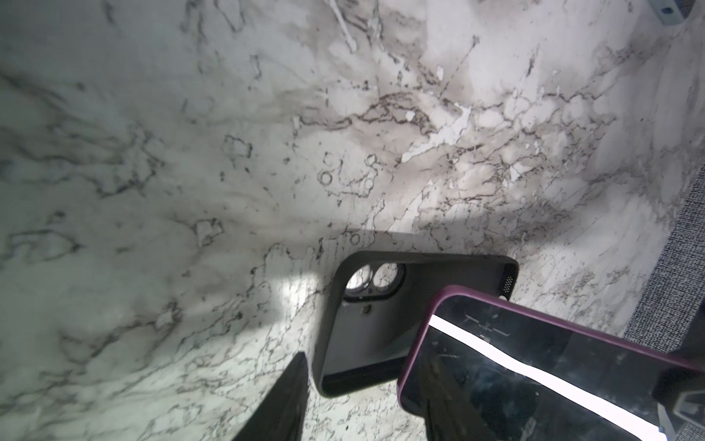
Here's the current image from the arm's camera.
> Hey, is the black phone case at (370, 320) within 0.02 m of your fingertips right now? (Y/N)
N.
